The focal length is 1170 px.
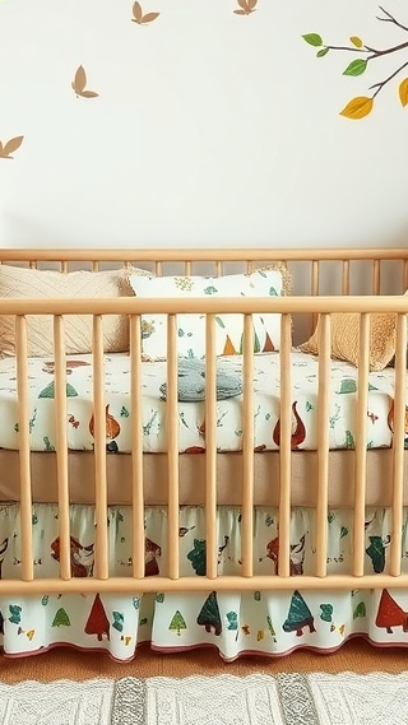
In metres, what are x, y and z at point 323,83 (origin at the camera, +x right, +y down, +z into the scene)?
(0.31, -0.72, 2.97)

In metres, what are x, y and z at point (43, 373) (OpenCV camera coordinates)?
(-0.36, 0.03, 2.63)

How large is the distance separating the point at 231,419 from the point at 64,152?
97 cm

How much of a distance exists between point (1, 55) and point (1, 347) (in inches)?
29.2

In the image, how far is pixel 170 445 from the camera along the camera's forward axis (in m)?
2.37

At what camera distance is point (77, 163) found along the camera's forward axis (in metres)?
3.00

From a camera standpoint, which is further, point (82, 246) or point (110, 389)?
point (82, 246)

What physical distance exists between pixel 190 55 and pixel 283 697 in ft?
5.18

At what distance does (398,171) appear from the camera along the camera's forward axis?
303 cm

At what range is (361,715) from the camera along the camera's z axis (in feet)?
7.38

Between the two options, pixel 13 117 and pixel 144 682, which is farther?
pixel 13 117

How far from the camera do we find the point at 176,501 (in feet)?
7.85

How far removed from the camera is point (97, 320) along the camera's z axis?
2.27 m

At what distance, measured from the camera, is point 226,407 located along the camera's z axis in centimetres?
242

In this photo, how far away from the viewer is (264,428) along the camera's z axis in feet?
7.90

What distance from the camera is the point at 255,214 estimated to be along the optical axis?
120 inches

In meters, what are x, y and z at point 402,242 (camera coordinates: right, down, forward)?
(0.53, -0.32, 3.09)

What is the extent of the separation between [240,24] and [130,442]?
118cm

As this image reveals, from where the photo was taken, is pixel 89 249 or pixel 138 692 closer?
pixel 138 692

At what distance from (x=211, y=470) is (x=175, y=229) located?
89 cm

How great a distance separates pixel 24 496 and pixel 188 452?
0.34m
